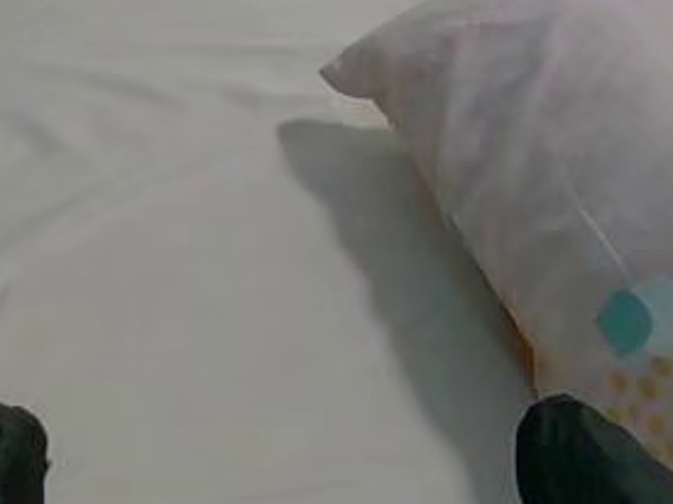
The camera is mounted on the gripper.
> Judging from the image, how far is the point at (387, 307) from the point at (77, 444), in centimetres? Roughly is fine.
18
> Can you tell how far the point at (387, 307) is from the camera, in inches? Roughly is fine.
21
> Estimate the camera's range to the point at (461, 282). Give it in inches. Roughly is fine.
21
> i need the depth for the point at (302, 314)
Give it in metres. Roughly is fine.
0.51
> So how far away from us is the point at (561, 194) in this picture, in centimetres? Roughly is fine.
42
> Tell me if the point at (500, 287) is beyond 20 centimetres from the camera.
yes
